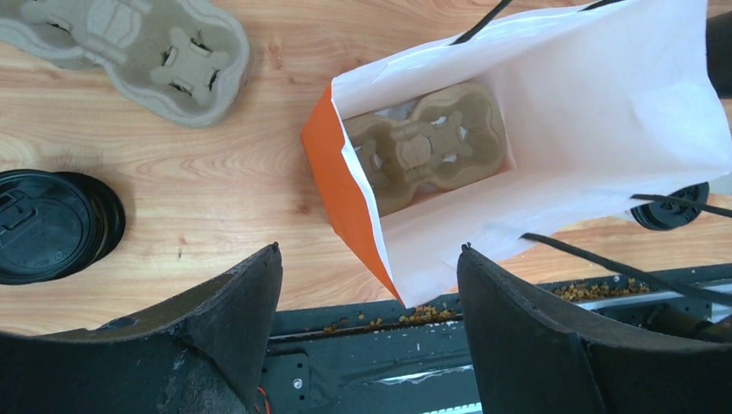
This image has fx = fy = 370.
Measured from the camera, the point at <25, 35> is 29 cm away.
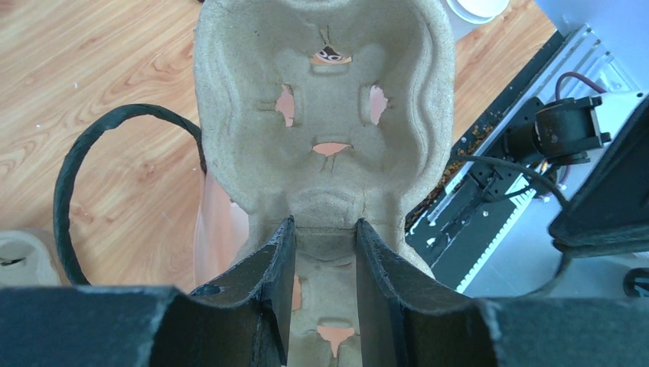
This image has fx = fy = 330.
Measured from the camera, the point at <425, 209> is 51 cm away.
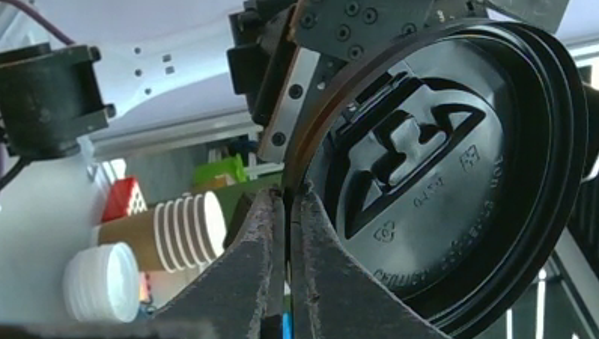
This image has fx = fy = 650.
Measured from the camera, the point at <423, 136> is 17 cm away.
